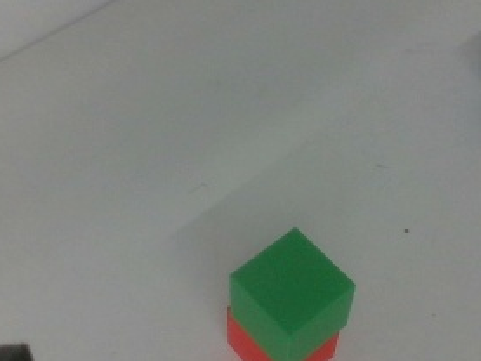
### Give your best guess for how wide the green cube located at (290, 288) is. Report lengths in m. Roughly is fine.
0.06 m wide.

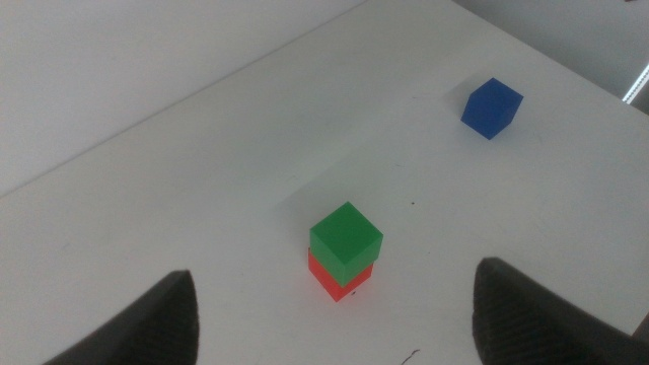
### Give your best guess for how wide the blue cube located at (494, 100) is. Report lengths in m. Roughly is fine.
0.07 m wide.

